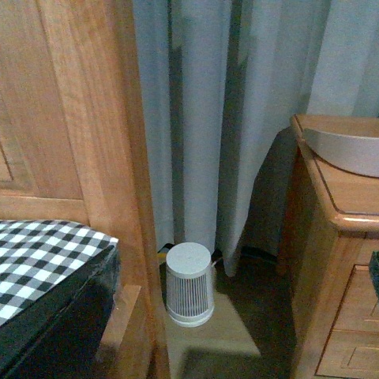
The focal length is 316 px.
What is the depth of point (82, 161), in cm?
32.8
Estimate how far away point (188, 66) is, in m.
0.659
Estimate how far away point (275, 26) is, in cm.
59.8
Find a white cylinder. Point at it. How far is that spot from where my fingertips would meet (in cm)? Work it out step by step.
Where the fingertips would meet: pixel (243, 259), depth ≈ 10.2 cm
White cylinder: pixel (190, 284), depth ≈ 76.3 cm
Forward = object depth - fingertip depth = 76.3 - 10.2 = 66.1 cm
Right of the fingertips ≈ -7.0 cm
Down from the fingertips ≈ 19.9 cm
Distance = √(forward² + right² + down²) = √(66.1² + (-7.0)² + 19.9²) = 69.4 cm
